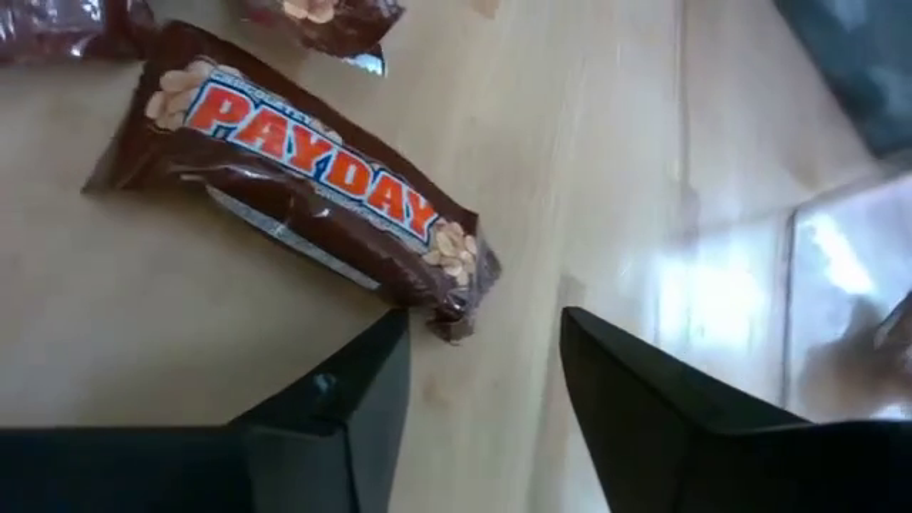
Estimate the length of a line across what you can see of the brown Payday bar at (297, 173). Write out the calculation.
Physical size ≈ 9.2 cm
Edge pixels: (132, 104), (496, 257)
Apparent size = √((496 − 132)² + (257 − 104)²) = 395 px
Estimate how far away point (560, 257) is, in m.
0.15
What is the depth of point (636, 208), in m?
0.17
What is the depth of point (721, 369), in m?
0.17
